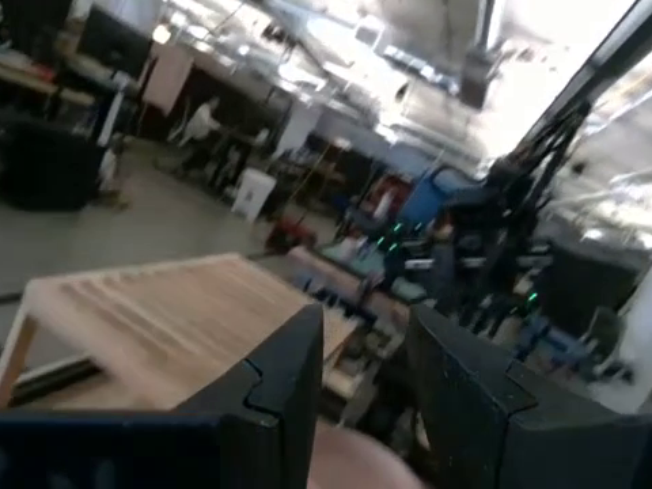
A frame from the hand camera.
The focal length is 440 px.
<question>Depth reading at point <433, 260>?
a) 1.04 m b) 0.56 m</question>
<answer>b</answer>
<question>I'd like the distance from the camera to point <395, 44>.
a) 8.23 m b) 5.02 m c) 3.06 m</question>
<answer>b</answer>
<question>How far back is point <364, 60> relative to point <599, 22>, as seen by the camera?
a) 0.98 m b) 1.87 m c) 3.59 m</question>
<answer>b</answer>
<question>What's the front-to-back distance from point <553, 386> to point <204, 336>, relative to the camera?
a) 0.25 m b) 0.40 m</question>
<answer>b</answer>
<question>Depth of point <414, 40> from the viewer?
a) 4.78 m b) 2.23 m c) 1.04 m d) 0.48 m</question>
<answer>a</answer>
